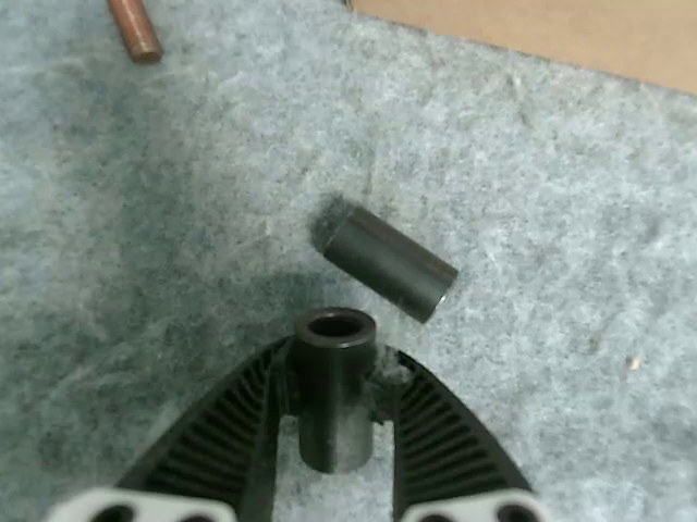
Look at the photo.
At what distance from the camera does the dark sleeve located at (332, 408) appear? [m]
~0.105 metres
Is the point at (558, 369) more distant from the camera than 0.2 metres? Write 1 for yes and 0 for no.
0
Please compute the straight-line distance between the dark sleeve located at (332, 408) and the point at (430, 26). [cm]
~12.3 centimetres
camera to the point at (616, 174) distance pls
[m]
~0.151 metres
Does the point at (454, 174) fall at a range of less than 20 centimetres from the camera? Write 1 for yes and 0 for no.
1
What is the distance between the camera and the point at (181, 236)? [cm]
~13.7 centimetres
